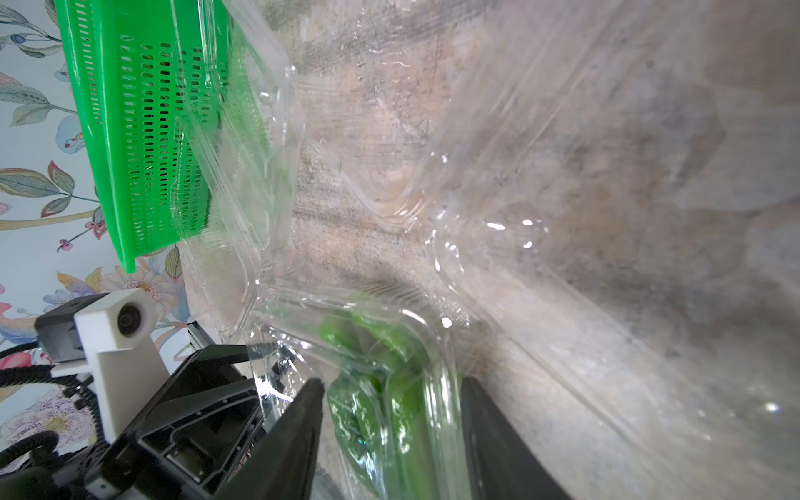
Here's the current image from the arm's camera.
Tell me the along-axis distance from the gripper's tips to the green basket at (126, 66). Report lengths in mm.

190 millimeters.

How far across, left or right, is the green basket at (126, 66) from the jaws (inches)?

Left: 8.3 inches.

